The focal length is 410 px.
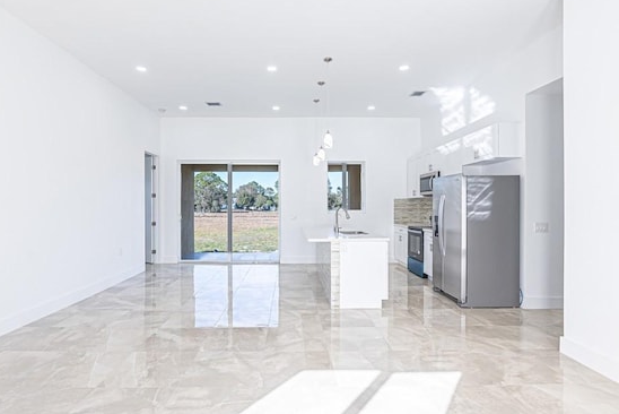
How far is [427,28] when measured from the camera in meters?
4.33

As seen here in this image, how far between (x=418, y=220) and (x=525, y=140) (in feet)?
10.3

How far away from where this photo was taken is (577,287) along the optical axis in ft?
10.9

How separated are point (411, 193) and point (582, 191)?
503cm

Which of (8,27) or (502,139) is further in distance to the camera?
(502,139)

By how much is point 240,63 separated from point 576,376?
4741 millimetres

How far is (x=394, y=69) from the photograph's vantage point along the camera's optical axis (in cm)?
558

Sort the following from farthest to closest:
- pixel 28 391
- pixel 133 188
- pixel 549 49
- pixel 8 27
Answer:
pixel 133 188, pixel 549 49, pixel 8 27, pixel 28 391

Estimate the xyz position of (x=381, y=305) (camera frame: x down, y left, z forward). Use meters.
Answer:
(1.19, -0.86, 4.93)

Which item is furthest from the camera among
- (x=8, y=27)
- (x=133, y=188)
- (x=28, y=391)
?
(x=133, y=188)

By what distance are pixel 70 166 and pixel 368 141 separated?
227 inches

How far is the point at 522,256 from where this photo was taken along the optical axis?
16.5 feet

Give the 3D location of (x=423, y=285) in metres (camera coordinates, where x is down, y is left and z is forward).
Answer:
(1.22, -1.75, 6.37)

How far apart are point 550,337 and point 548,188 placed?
196cm

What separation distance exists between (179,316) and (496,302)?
3771 mm

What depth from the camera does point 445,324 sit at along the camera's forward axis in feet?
14.1

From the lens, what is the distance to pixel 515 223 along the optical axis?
503cm

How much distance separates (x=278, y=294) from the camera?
5598 millimetres

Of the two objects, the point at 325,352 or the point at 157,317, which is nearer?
the point at 325,352

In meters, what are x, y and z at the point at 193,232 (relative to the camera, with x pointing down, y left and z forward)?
(0.55, 2.51, 8.68)

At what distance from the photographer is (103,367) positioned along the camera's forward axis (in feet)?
9.84

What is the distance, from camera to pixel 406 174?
28.8 feet
